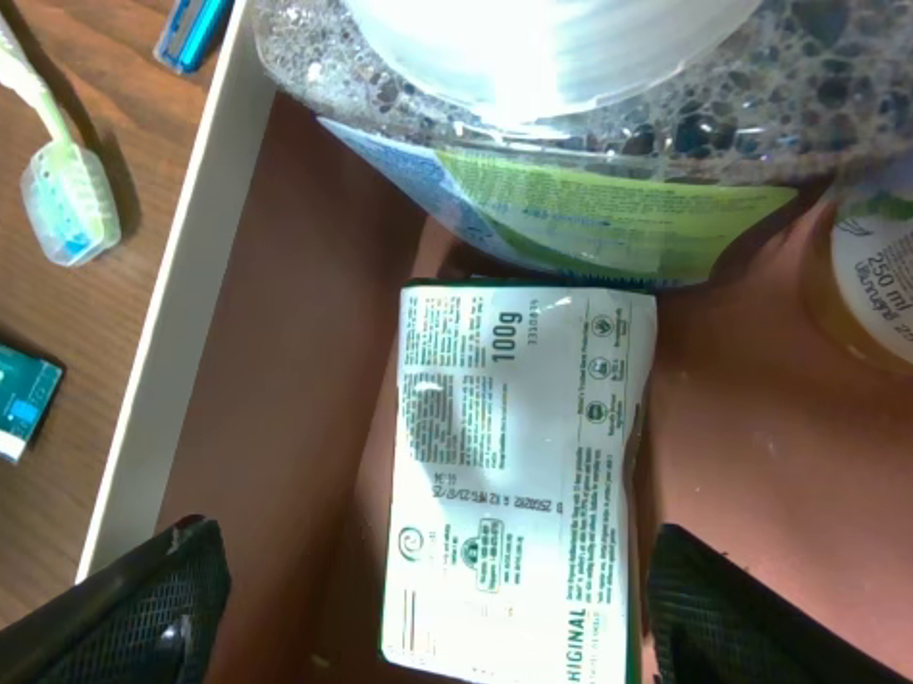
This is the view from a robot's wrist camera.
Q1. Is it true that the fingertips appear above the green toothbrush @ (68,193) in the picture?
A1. No.

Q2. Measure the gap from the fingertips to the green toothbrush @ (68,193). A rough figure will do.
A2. 17 cm from the fingertips.

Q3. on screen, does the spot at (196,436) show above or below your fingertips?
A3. The spot at (196,436) appears above the fingertips in the image.

